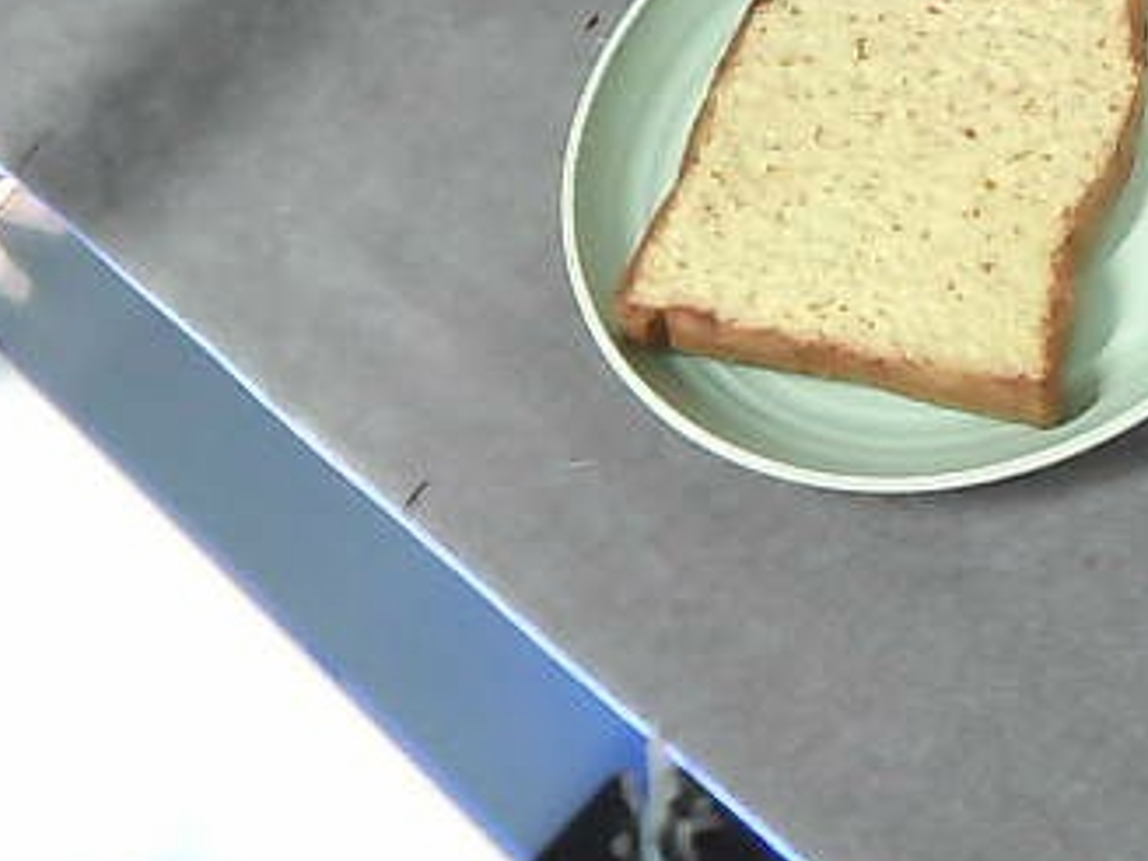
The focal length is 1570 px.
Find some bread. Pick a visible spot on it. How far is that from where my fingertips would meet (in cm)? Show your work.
Where the fingertips would meet: pixel (653, 814), depth ≈ 13.4 cm
Bread: pixel (918, 127), depth ≈ 40.2 cm
Forward = object depth - fingertip depth = 40.2 - 13.4 = 26.8 cm
Right of the fingertips ≈ 6.7 cm
Down from the fingertips ≈ -12.3 cm
Straight-line distance = √(forward² + right² + down²) = √(26.8² + 6.7² + (-12.3)²) = 30.2 cm
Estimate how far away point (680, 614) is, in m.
0.404
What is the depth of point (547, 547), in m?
0.425
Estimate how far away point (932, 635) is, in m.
0.377
